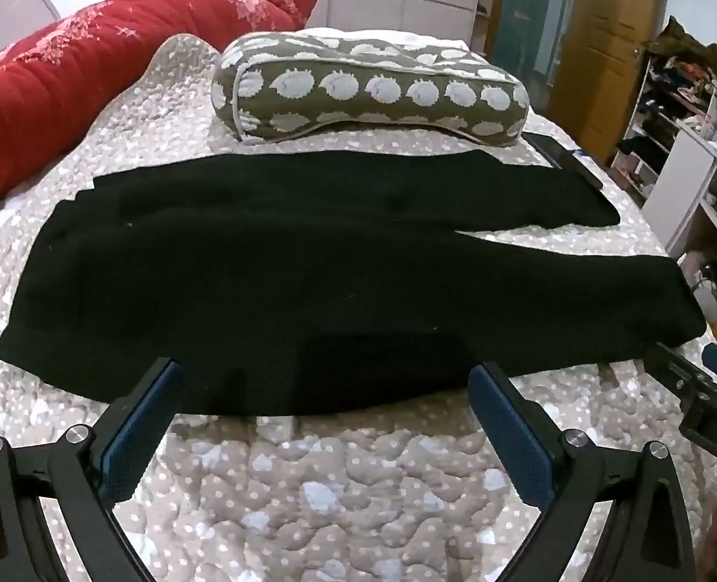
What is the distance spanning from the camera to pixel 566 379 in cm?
19.9

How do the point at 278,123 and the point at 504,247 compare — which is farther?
the point at 278,123

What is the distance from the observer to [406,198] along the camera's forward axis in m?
0.28

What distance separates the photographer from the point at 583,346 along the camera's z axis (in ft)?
0.68

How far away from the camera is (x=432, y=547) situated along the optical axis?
0.13 metres

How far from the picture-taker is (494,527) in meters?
0.13

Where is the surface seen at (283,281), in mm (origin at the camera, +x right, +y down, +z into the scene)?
(-42, -5, 189)

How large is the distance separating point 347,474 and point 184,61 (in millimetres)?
601

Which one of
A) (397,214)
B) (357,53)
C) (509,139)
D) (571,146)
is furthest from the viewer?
(571,146)

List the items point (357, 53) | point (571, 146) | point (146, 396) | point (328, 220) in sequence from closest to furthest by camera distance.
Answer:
point (146, 396), point (328, 220), point (357, 53), point (571, 146)

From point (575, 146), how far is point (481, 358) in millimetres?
578

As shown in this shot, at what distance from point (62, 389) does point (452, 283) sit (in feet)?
0.79

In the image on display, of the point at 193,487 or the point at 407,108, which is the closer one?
the point at 193,487

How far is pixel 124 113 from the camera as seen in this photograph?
35.0 cm

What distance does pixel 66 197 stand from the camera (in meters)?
0.24

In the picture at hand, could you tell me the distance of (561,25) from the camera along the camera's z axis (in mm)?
2048

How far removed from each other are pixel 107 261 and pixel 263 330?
0.354 feet

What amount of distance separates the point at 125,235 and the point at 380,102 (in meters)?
0.30

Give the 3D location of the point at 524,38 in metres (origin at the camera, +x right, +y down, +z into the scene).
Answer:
(1.574, -2.216, 2.224)

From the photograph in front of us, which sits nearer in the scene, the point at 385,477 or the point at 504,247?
the point at 385,477

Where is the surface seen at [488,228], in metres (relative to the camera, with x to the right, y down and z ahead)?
(0.116, -0.053, 0.287)

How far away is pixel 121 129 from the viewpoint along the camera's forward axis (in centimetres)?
34.5

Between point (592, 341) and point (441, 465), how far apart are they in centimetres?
14.7
